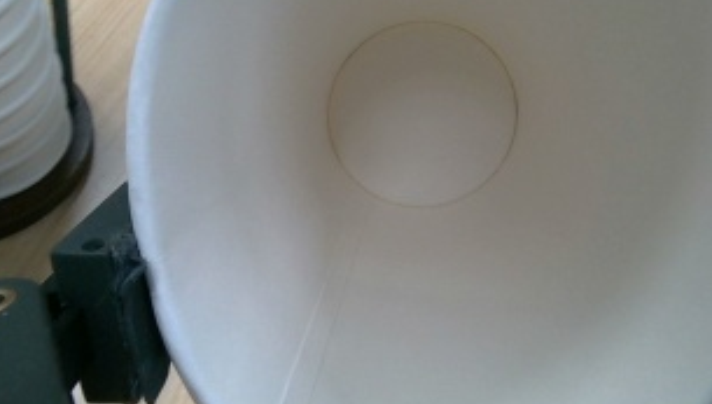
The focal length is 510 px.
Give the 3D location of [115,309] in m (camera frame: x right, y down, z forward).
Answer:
(-0.029, 0.013, 0.062)

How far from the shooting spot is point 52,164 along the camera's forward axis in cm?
21.4

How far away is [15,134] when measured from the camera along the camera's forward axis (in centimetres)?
18.5

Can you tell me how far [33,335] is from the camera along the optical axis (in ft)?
0.170

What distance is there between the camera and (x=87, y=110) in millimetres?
239

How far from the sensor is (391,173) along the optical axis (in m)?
0.129

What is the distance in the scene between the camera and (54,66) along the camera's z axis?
196mm

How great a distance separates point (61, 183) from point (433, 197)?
0.172 m

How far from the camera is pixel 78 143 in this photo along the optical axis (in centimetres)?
22.8

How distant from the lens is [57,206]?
0.723 ft

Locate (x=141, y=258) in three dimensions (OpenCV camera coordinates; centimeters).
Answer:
(-2.8, 0.7, 6.6)
